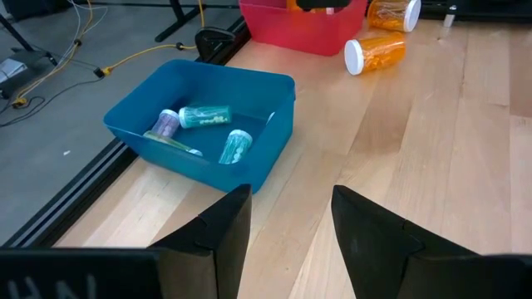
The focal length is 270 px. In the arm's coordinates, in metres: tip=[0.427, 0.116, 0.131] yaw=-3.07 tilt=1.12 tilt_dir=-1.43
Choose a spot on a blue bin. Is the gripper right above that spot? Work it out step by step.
Blue bin: at (248, 91)
Spot straight below the gripper: (307, 298)
Offset right in the image ≈ -0.047 m
Offset up in the image ≈ 0.217 m
Image right, in the arm's axes = (cos(yaw), sin(yaw)) = (cos(-3.07), sin(-3.07)) = (-0.997, -0.072)
Image up, in the arm's axes = (-sin(yaw), cos(yaw)) = (0.072, -0.997)
Move = offset right × image right + offset up × image up = -0.047 × (-0.997, -0.072) + 0.217 × (0.072, -0.997) = (0.062, -0.213) m
Goal = tip + move = (0.427, 0.116) + (0.062, -0.213) = (0.489, -0.097) m
Distance to move = √(0.062² + (-0.213)²) = 0.222 m
Lined up (within 0.02 m)? 0.222 ≥ 0.02, so no
